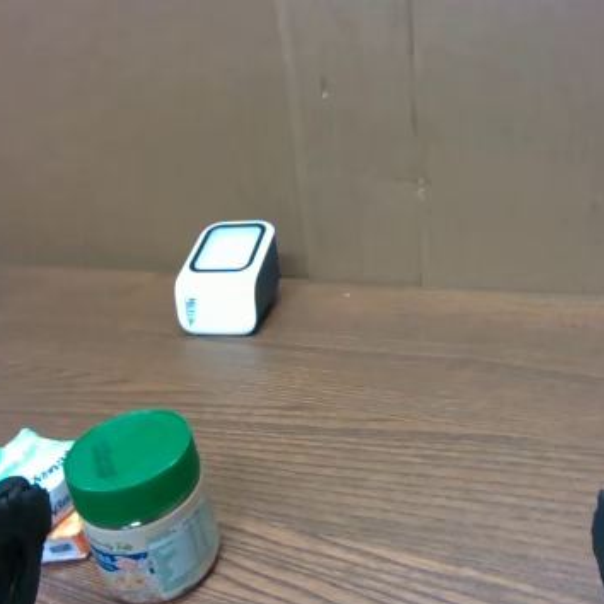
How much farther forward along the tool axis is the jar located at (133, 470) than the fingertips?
Approximately 14 cm

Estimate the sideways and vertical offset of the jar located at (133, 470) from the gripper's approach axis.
Left by 10 cm / down by 11 cm

